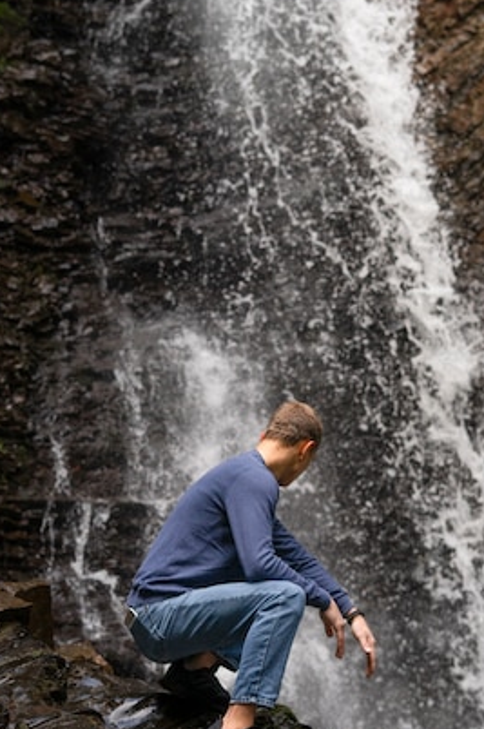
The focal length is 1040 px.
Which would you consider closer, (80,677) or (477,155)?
(80,677)

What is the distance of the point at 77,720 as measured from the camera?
3.91 meters

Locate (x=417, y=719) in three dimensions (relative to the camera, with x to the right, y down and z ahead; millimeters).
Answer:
(1192, 2402, 7033)

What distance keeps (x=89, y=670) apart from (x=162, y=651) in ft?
3.52

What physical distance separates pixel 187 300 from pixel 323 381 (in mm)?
1423

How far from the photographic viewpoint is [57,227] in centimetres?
910

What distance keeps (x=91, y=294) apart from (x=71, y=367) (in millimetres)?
789

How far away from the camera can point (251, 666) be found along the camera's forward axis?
12.1ft

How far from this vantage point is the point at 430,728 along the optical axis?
7008mm

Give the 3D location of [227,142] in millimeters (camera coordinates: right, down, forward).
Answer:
(-136, -2098, 9853)

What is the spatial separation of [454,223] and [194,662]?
597cm

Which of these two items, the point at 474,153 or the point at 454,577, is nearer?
the point at 454,577

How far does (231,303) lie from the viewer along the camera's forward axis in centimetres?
890

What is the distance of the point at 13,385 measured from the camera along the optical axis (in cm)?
807

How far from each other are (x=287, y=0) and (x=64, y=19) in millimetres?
2317

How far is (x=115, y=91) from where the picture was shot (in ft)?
33.4

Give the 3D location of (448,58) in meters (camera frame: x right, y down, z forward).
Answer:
(1.98, -2.93, 9.95)

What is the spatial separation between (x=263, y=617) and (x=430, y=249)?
19.9ft

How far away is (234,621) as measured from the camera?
3730 mm

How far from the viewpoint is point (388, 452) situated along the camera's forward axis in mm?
8131

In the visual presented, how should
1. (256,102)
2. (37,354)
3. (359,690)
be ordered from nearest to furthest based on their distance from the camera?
(359,690), (37,354), (256,102)

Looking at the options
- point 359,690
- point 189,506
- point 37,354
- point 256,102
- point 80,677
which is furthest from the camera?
point 256,102

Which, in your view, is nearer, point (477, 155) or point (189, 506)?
point (189, 506)
